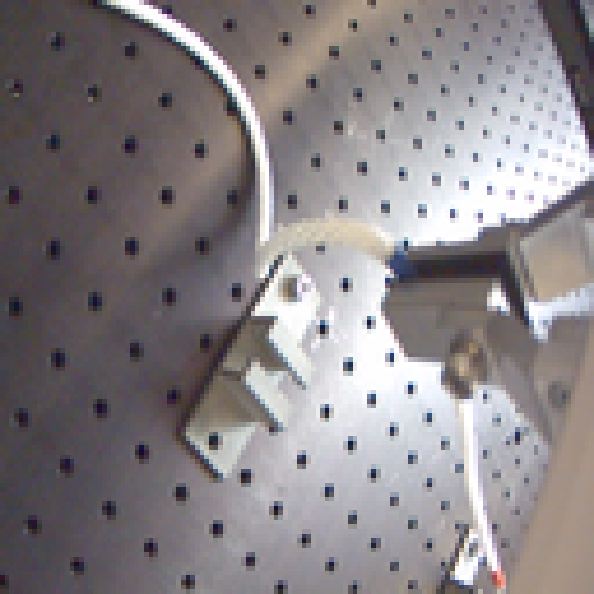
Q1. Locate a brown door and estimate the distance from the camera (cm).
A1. This image doesn't seem to have a brown door in it.

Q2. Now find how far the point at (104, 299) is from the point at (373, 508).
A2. Around 18.4 cm

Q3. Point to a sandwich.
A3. This photo doesn't show any sandwich.

